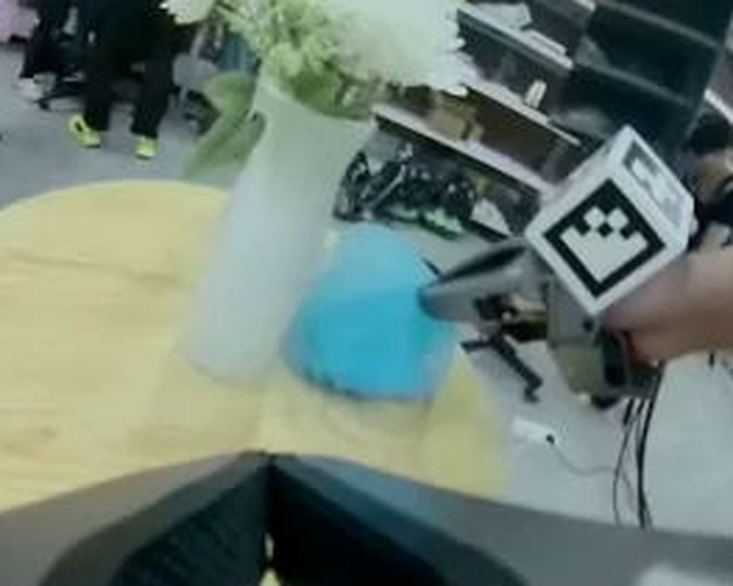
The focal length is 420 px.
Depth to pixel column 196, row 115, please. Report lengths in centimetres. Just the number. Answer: 272.8
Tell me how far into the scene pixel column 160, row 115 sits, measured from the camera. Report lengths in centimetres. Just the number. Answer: 184.4
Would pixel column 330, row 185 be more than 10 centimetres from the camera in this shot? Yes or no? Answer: Yes
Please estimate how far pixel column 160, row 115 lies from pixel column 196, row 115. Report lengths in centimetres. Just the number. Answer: 98.6
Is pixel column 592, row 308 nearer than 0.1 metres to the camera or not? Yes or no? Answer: No
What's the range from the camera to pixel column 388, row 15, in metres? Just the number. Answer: 0.163
